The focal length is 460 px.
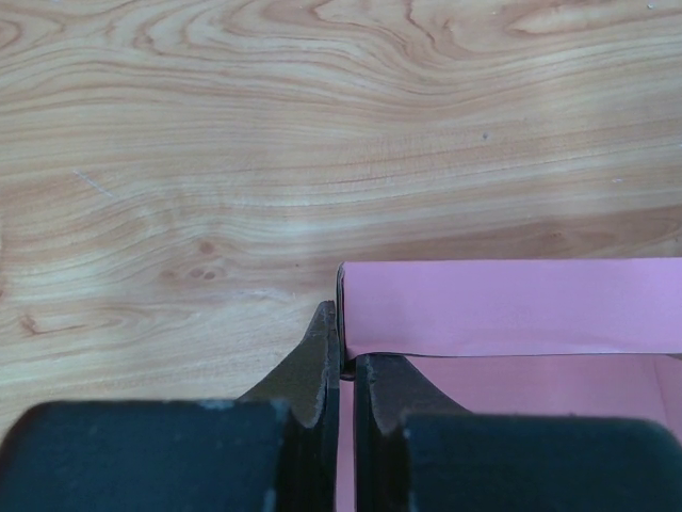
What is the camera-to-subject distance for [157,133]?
0.193 m

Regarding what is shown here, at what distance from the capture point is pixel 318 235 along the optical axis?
18.7 cm

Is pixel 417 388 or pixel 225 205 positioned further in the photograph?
pixel 225 205

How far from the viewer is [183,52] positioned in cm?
19.6

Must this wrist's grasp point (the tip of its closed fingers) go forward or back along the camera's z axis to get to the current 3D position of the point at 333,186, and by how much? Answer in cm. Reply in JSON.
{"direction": "forward", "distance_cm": 4.0}

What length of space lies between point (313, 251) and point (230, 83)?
7.9 cm

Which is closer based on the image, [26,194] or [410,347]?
[410,347]

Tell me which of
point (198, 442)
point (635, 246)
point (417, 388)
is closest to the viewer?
point (198, 442)

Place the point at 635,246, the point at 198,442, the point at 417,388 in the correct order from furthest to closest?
the point at 635,246 > the point at 417,388 > the point at 198,442

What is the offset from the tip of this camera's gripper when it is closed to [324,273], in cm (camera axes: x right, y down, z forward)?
(-0.9, -1.2, 3.7)

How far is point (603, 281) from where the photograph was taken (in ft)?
0.337

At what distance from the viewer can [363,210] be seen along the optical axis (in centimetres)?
18.8

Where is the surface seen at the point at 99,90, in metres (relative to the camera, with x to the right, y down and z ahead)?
(-0.101, -0.070, 0.195)

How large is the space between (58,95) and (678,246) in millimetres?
265

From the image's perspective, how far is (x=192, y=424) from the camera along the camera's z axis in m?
0.032

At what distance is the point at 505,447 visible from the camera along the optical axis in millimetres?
31

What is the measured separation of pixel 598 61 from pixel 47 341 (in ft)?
0.837

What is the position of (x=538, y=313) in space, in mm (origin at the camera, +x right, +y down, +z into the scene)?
(44, 13, 101)

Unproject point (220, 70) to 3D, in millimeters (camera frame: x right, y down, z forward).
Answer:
(-51, -78, 195)

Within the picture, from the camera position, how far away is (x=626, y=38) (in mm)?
191

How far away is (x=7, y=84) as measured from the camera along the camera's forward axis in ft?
0.646

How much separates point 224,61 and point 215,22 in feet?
0.058

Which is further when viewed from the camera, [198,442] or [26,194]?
[26,194]

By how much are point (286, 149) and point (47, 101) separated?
0.103 m

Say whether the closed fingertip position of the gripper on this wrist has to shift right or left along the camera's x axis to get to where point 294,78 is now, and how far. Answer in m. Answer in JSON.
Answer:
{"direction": "left", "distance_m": 0.022}

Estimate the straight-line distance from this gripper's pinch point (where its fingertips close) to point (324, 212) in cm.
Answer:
5.4

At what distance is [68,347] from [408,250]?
0.143 m
